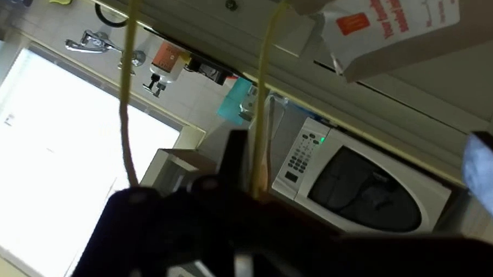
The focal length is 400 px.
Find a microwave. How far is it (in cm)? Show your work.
Pixel: (346, 180)
Edge pixels: (288, 153), (434, 226)
Span in pixels = sqrt((434 - 288)^2 + (226 - 153)^2) = 163 px
True span: about 45.6 cm
Distance from the camera = focal length * true span / span in pixels = 400 * 45.6 / 163 = 111.9 cm
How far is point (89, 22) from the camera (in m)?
1.837
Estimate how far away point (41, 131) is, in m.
1.892
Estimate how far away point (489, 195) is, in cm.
14.2
